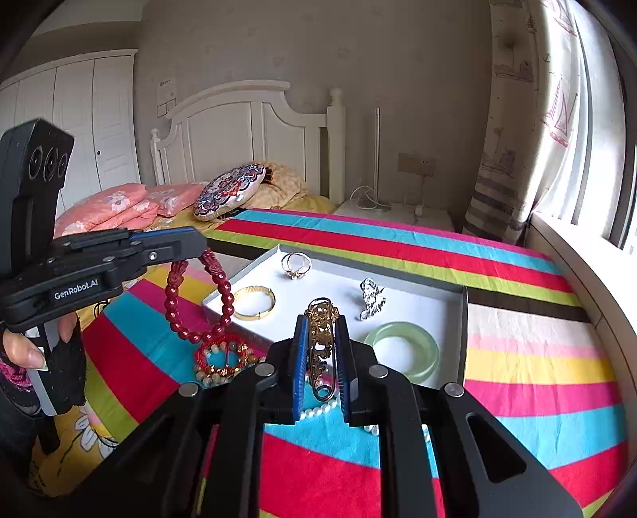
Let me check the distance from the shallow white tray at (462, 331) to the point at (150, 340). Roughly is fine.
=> Approx. 38 cm
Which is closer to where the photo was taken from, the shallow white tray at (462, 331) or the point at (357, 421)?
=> The point at (357, 421)
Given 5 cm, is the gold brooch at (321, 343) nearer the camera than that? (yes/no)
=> No
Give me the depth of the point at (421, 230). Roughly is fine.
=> Approx. 51 cm
